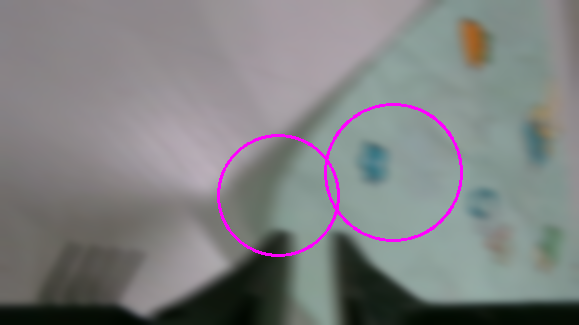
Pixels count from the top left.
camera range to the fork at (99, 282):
5.7 inches
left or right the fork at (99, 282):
Left
